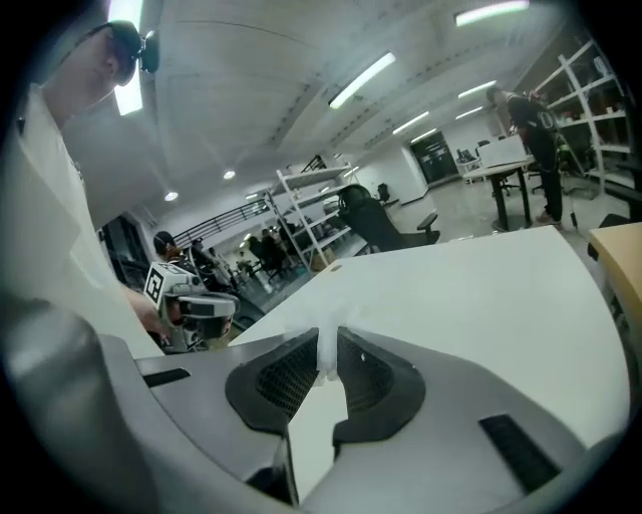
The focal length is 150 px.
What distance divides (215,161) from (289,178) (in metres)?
1.627

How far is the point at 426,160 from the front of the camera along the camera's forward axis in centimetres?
477.3

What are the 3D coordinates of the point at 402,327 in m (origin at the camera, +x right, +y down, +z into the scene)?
(0.122, 0.119, 0.220)

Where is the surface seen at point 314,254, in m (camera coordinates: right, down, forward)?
(-0.228, -0.011, 2.539)

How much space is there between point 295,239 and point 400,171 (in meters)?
5.084

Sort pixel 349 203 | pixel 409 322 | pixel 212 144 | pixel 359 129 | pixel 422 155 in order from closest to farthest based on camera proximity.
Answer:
pixel 409 322 < pixel 349 203 < pixel 212 144 < pixel 359 129 < pixel 422 155

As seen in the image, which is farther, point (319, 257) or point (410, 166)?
point (410, 166)

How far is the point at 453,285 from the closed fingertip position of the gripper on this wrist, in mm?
270

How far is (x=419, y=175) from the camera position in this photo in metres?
5.115

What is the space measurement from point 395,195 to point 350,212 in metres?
5.703

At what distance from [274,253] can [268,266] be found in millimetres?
337

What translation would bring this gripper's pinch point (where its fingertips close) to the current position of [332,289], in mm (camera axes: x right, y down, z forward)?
(22, 59, 378)

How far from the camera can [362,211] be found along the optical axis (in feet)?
3.291

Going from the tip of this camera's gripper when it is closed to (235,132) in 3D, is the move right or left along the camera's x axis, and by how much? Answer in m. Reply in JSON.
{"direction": "left", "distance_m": 1.484}

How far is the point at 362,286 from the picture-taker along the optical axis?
41.2 cm

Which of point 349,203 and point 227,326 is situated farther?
point 349,203

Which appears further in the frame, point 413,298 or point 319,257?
point 319,257

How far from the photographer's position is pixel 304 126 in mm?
2564

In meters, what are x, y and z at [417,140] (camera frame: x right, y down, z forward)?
(3.489, -4.483, 4.551)

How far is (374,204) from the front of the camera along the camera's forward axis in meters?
0.912

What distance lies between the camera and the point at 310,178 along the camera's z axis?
264.8 cm

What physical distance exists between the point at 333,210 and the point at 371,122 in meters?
2.942

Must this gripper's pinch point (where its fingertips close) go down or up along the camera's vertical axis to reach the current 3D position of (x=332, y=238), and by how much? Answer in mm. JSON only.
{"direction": "up", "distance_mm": 331}

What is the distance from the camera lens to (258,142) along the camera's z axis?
2372 mm

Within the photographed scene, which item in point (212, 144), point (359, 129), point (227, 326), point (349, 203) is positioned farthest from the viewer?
point (359, 129)

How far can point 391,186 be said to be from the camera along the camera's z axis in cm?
558.1

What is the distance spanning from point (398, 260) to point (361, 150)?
6.154m
